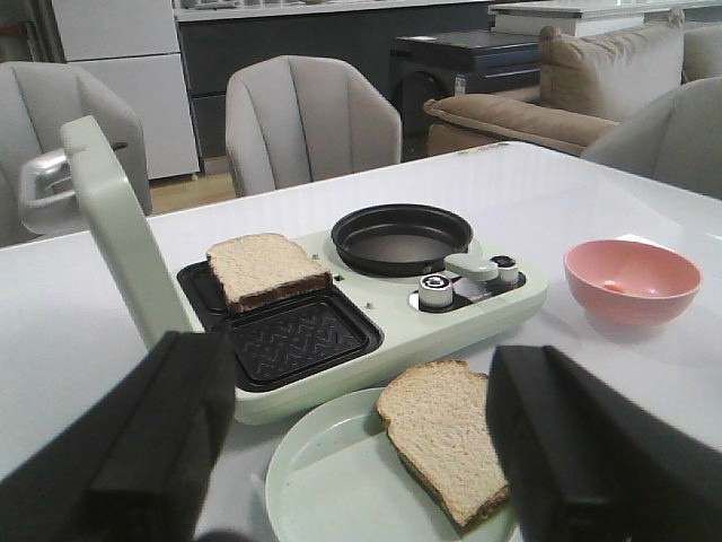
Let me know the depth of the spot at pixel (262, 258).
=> 23.7 inches
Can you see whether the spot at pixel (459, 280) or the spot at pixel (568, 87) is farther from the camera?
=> The spot at pixel (568, 87)
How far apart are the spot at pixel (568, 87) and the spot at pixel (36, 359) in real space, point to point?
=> 72.1 inches
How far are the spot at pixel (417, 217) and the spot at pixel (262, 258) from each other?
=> 8.5 inches
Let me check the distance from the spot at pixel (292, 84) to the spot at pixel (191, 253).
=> 32.9 inches
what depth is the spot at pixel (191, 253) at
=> 31.0 inches
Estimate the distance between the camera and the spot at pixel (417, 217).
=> 28.0 inches
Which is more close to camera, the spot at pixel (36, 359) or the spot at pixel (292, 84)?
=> The spot at pixel (36, 359)
